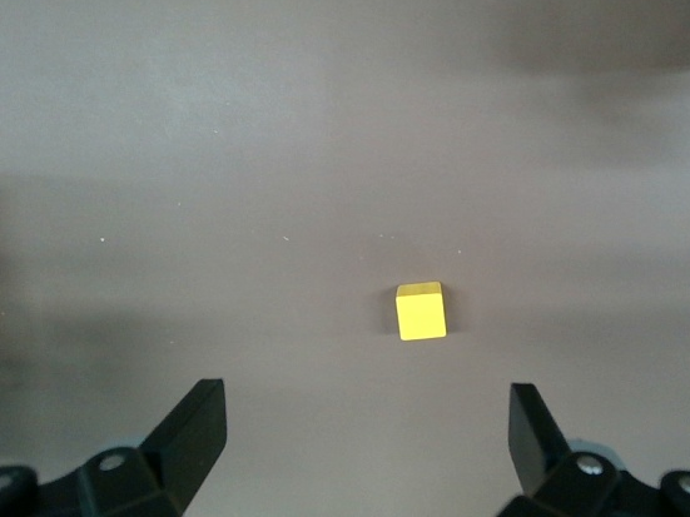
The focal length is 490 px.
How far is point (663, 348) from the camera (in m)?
0.56
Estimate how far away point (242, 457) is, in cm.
60.5
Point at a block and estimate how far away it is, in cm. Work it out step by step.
Pixel: (421, 313)
Endpoints: (396, 313), (444, 309)
Size in pixels = √((444 - 396)² + (313 - 309)²) = 48 px
Physical size ≈ 5.2 cm
Depth = focal length × physical size / size in pixels = 490 × 5.2 / 48 = 53.1 cm
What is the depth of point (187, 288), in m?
0.57
